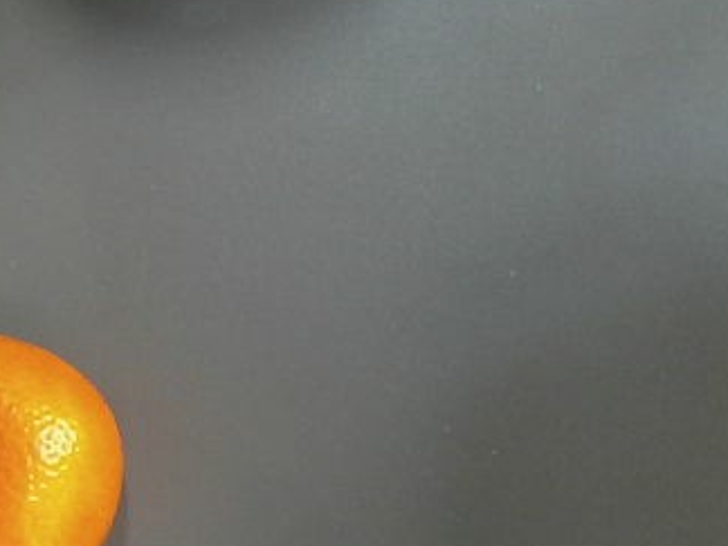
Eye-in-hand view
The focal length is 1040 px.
Depth reading at the surface at (405, 356)?
Approximately 299 mm.
How much farther from the viewer is the surface at (690, 367) than the surface at (30, 524)?
Approximately 62 mm.
The surface at (344, 223) — depth?
Approximately 308 mm.
How far off is the surface at (407, 279) from whoever took this picture?
Approximately 304 mm.
Could you estimate how far the surface at (108, 255) is from the camera?
Approximately 306 mm.
